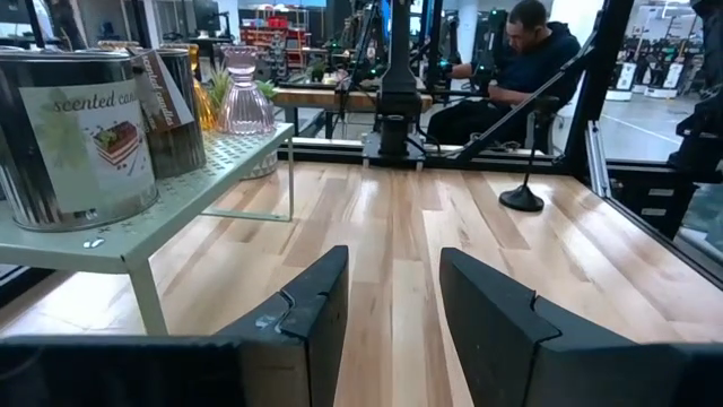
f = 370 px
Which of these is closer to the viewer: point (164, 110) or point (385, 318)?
point (164, 110)
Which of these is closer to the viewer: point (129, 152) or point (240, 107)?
point (129, 152)
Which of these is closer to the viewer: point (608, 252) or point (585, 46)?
point (608, 252)
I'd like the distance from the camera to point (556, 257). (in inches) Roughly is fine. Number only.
18
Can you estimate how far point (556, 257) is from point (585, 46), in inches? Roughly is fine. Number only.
16
